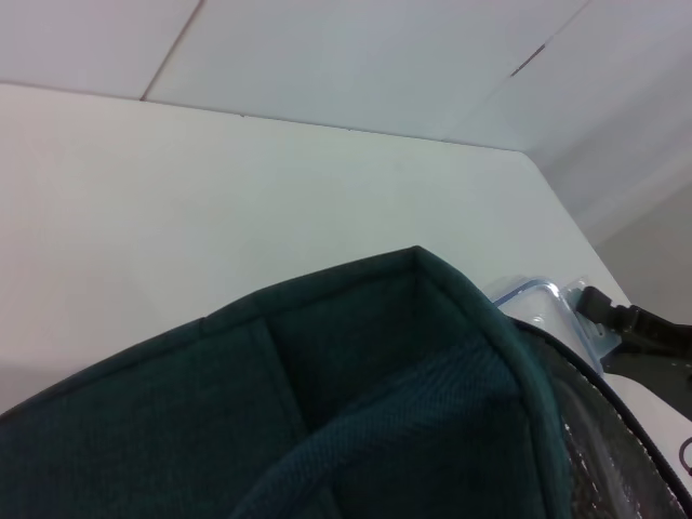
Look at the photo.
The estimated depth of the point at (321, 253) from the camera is 507 millimetres.
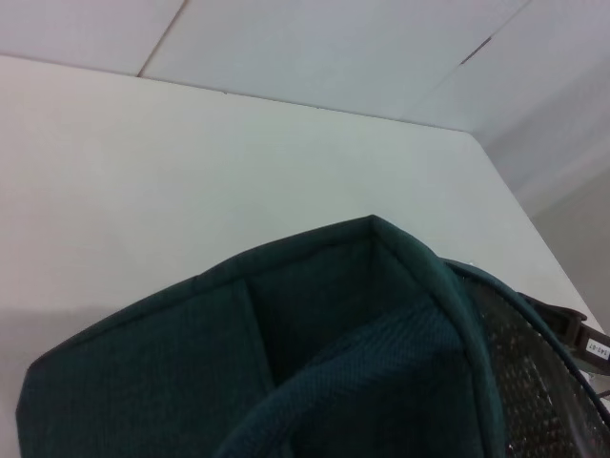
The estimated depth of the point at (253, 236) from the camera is 460 millimetres.
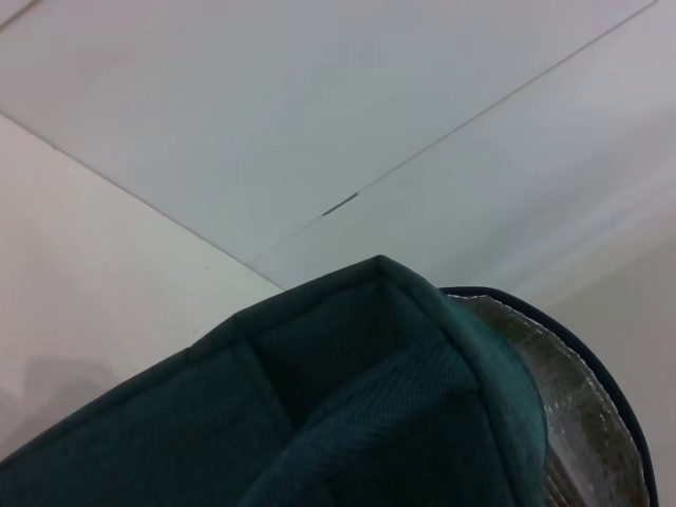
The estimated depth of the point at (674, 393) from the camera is 1463 millimetres.
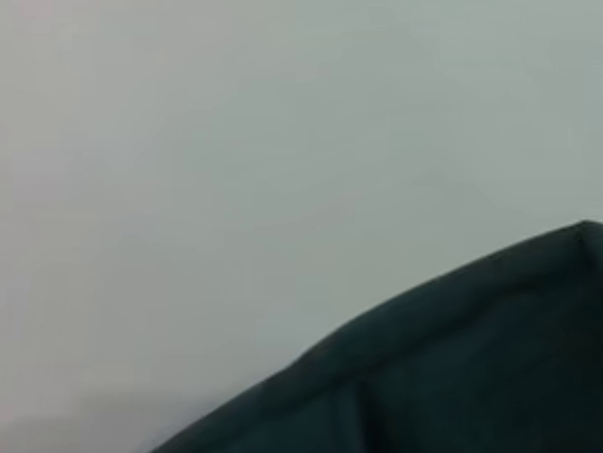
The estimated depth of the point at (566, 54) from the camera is 572 millimetres.
